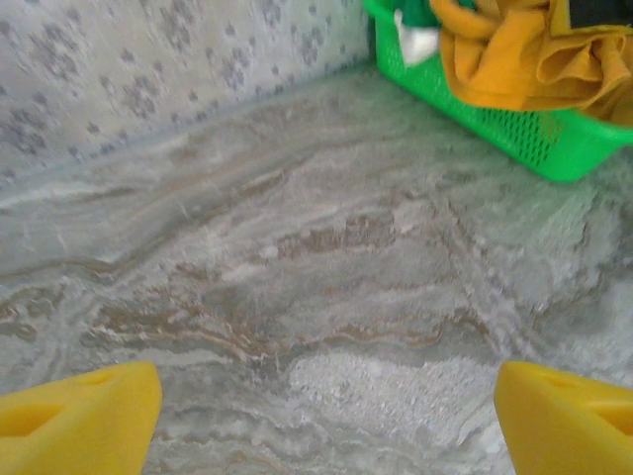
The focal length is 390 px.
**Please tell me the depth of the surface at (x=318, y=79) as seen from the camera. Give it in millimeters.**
538 mm

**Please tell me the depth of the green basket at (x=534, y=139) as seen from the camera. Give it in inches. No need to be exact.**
16 in

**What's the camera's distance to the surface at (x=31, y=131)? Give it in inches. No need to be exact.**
15 in

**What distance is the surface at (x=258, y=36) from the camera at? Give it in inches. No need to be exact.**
18 in

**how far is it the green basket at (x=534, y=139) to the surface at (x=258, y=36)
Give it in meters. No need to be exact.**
0.33 m

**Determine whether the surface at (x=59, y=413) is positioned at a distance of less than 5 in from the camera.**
yep

